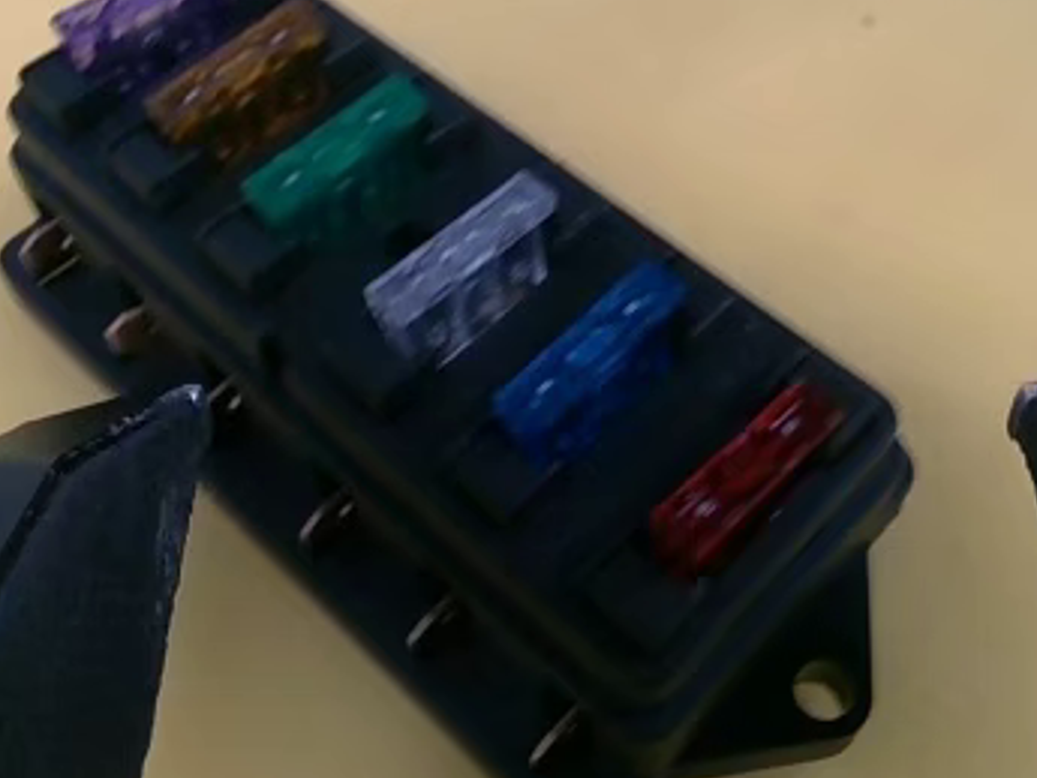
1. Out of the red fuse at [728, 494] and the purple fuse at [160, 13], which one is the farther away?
The purple fuse
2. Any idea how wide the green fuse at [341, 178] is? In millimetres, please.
~12 mm
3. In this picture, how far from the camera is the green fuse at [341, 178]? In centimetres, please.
~13 cm
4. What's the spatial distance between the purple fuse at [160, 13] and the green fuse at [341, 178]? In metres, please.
~0.04 m
